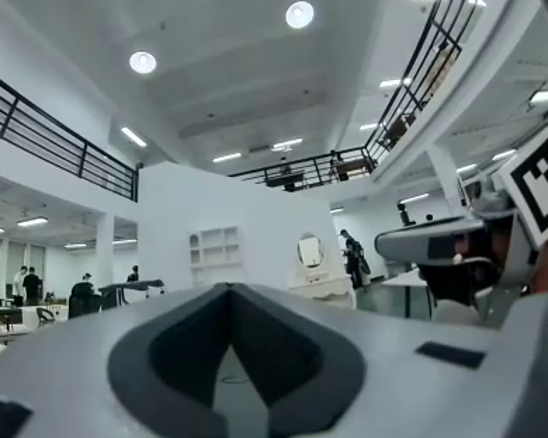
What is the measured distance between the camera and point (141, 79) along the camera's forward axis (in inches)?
150.87

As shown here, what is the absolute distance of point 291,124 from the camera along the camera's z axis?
23.803ft

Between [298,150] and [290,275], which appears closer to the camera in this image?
[290,275]

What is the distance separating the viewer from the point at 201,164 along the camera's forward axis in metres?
8.357

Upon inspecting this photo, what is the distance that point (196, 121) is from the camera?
5980 mm

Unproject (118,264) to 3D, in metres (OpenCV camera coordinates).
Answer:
(-5.038, 1.726, 5.904)

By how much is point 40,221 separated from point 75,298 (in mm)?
2596

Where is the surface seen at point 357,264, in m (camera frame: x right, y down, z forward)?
(2.140, 1.190, 5.467)

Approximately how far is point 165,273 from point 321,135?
303.25 inches

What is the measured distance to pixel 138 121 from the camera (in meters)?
4.325

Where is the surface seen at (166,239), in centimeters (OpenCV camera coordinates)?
(-204.9, 45.0, 377.4)

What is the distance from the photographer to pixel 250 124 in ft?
22.335

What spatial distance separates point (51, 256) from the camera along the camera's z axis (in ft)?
16.716

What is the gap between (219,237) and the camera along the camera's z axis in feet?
12.174

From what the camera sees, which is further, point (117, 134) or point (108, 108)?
point (117, 134)

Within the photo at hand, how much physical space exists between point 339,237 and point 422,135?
351.9 centimetres

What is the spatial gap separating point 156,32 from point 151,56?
97.6cm

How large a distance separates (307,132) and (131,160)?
658.5cm

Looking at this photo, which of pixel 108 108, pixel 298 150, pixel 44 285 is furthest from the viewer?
pixel 298 150

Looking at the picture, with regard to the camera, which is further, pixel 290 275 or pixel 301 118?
pixel 301 118

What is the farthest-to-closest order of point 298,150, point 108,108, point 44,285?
point 298,150, point 44,285, point 108,108

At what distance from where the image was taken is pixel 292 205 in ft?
12.664

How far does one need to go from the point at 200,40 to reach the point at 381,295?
6.755 meters
